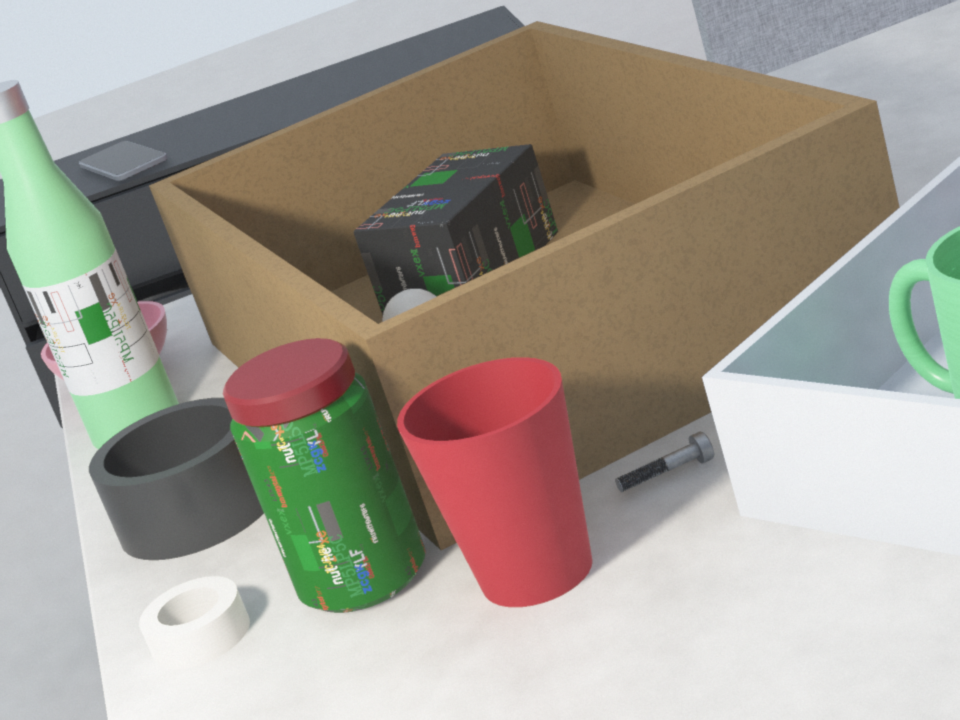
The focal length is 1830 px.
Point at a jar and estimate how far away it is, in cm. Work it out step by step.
Pixel: (324, 475)
Edge pixels: (275, 348), (376, 603)
Span in pixels = √((376 − 275)² + (603 − 348)²) = 274 px
True span ≈ 13.1 cm
Distance = focal length × true span ÷ span in pixels = 1830 × 13.1 ÷ 274 = 87.5 cm
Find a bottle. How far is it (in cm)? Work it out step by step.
Pixel: (76, 283)
Edge pixels: (20, 278), (110, 239)
Span in pixels = √((110 − 20)² + (278 − 239)²) = 98 px
True span ≈ 5.8 cm
Distance = focal length × true span ÷ span in pixels = 1830 × 5.8 ÷ 98 = 108.3 cm
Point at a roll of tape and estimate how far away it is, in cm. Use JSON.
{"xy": [182, 493], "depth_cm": 97.5}
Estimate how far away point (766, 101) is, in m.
1.030
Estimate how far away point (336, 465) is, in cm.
84.8
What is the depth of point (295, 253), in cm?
125.7
